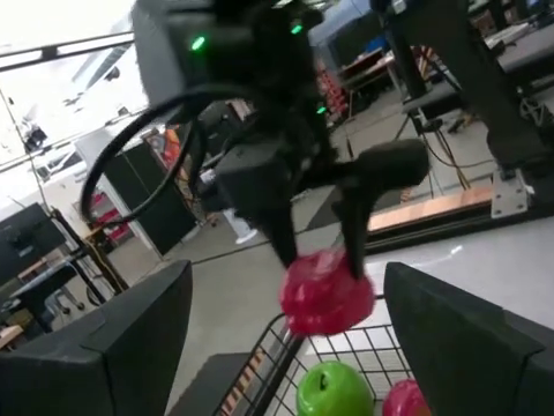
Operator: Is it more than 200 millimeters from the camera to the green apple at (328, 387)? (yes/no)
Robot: yes
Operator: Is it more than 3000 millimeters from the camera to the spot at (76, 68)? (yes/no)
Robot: yes
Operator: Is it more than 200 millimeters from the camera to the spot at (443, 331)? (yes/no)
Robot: no
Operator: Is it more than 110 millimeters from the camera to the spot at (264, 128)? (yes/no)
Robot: yes
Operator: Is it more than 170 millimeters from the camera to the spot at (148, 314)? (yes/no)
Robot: no
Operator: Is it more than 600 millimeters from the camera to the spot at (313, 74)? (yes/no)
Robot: no
